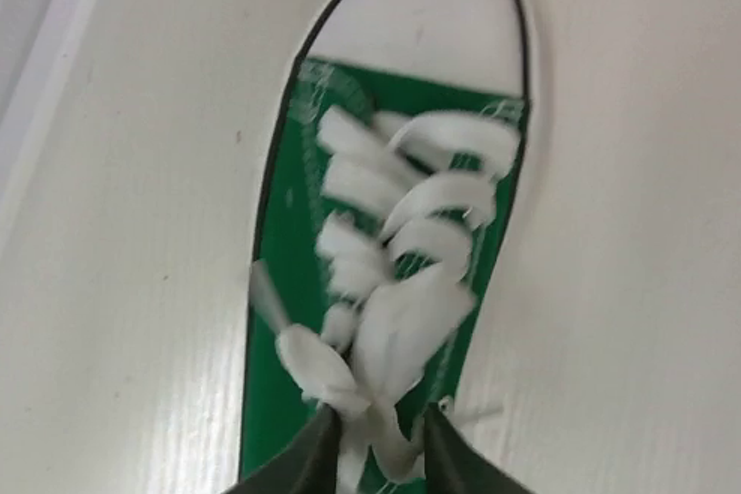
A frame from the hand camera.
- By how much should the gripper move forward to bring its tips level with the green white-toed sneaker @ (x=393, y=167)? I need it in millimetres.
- Approx. 68 millimetres.
